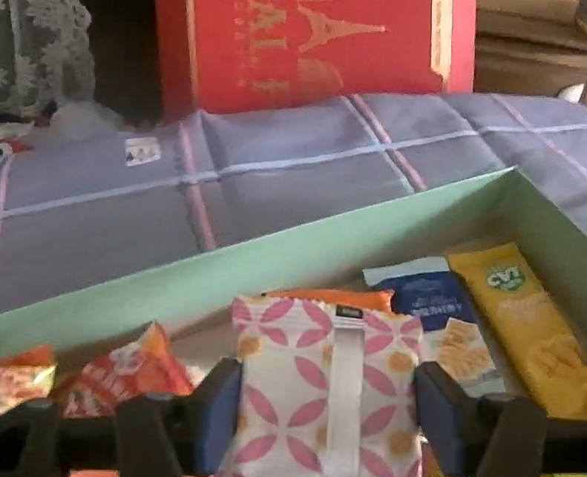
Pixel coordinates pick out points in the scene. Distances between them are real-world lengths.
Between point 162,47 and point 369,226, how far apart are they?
36.5 centimetres

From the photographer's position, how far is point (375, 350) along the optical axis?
15.5 centimetres

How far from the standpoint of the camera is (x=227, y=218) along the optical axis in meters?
0.379

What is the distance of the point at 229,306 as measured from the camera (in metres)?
0.300

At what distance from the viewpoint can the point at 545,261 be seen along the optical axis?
326mm

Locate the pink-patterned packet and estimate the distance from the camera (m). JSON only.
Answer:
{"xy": [328, 415], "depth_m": 0.140}

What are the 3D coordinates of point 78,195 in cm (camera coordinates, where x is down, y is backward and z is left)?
(-3.2, -38.9, 16.1)

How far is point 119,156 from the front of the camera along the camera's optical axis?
0.420 m

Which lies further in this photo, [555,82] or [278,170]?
[555,82]

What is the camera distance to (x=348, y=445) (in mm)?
135

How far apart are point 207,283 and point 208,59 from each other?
0.330 meters

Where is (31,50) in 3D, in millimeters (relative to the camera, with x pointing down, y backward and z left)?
(-301, -783, 426)

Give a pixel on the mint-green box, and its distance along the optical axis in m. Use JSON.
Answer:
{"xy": [187, 283], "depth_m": 0.278}

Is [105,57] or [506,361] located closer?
[506,361]

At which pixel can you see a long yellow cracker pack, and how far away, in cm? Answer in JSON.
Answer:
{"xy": [528, 327], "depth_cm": 29.2}

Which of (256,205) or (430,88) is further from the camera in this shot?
(430,88)

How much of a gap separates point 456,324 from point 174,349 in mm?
154

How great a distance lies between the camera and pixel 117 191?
1.292 ft

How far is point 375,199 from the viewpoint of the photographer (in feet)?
1.310

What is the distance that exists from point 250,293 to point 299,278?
0.096 feet
